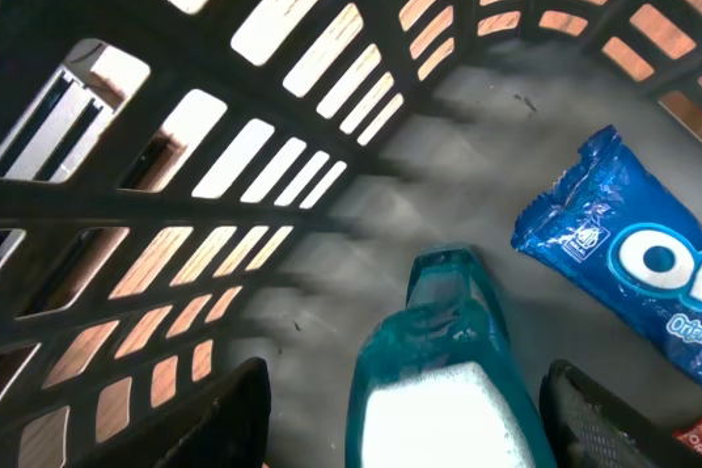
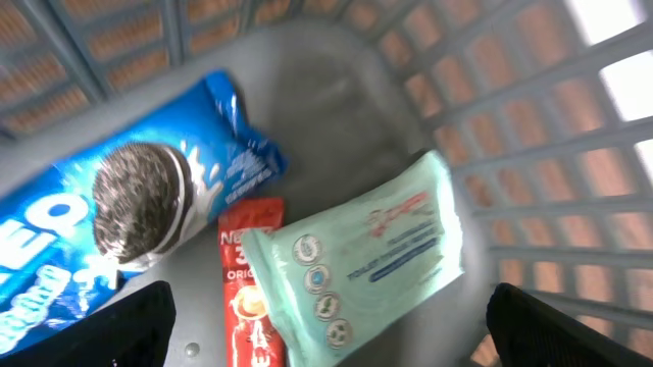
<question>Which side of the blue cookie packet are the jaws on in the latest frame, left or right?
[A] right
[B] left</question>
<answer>[A] right</answer>
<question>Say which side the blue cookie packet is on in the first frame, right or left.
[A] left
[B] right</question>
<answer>[B] right</answer>
